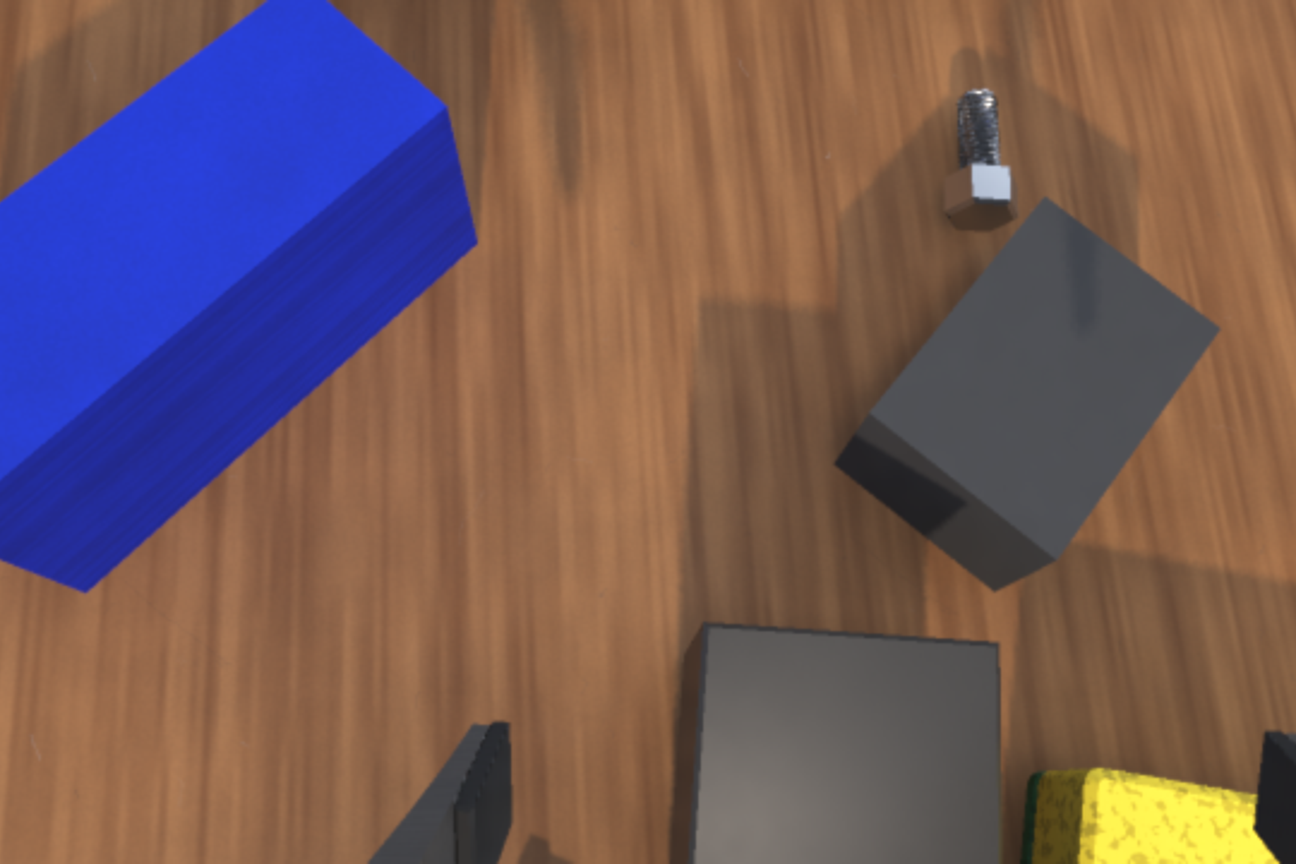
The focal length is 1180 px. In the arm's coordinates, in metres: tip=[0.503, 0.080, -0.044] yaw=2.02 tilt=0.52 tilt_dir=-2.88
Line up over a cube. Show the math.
Cube: pixel (838, 750)
Going straight down, the gripper lands at: (828, 779)
Offset right in the picture ≈ 0.002 m
Offset up in the picture ≈ 0.005 m
Picture right, in the arm's axes = (cos(yaw), sin(yaw)) = (cos(2.02), sin(2.02)) = (-0.434, 0.901)
Picture up, in the arm's axes = (-sin(yaw), cos(yaw)) = (-0.901, -0.434)
Move = offset right × picture right + offset up × picture up = 0.002 × (-0.434, 0.901) + 0.005 × (-0.901, -0.434) = (-0.005, 0.000) m
New position = tip + move = (0.503, 0.080) + (-0.005, 0.000) = (0.498, 0.080) m
Distance to move = √((-0.005)² + 0.000²) = 0.005 m
Lined up before the move (within 0.02 m)? 0.005 < 0.02, so yes
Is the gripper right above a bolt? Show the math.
Bolt: pixel (980, 174)
Going straight down, the gripper lands at: (828, 779)
Offset right in the picture ≈ 0.044 m
Offset up in the picture ≈ 0.135 m
Picture right, in the arm's axes = (cos(yaw), sin(yaw)) = (cos(2.02), sin(2.02)) = (-0.434, 0.901)
Picture up, in the arm's axes = (-sin(yaw), cos(yaw)) = (-0.901, -0.434)
Move = offset right × picture right + offset up × picture up = 0.044 × (-0.434, 0.901) + 0.135 × (-0.901, -0.434) = (-0.141, -0.019) m
New position = tip + move = (0.503, 0.080) + (-0.141, -0.019) = (0.362, 0.061) m
Distance to move = √((-0.141)² + (-0.019)²) = 0.142 m
Lined up (within 0.02 m)? 0.142 ≥ 0.02, so no
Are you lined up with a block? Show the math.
Block: pixel (1028, 399)
Going straight down, the gripper lands at: (828, 779)
Offset right in the picture ≈ 0.044 m
Offset up in the picture ≈ 0.073 m
Picture right, in the arm's axes = (cos(yaw), sin(yaw)) = (cos(2.02), sin(2.02)) = (-0.434, 0.901)
Picture up, in the arm's axes = (-sin(yaw), cos(yaw)) = (-0.901, -0.434)
Move = offset right × picture right + offset up × picture up = 0.044 × (-0.434, 0.901) + 0.073 × (-0.901, -0.434) = (-0.085, 0.008) m
New position = tip + move = (0.503, 0.080) + (-0.085, 0.008) = (0.418, 0.088) m
Distance to move = √((-0.085)² + 0.008²) = 0.085 m
Lined up (within 0.02 m)? 0.085 ≥ 0.02, so no
